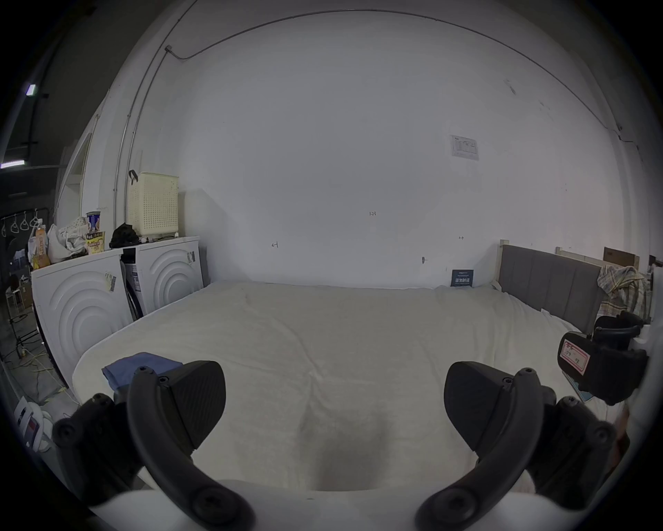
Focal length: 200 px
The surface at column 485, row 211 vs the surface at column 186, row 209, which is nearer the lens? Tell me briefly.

The surface at column 485, row 211 sits closer.

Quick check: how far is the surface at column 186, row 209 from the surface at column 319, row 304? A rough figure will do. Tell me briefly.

Somewhere around 144cm.

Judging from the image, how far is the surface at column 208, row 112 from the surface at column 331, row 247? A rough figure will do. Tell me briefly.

Approximately 165cm.

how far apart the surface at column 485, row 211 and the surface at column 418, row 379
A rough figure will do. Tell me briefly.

My estimate is 125cm.

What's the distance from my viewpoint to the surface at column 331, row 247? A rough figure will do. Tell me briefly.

It's about 125cm away.

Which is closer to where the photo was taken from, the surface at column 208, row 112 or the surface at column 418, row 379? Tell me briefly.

Should be the surface at column 418, row 379.

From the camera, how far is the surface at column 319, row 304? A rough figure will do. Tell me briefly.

That's 93cm.

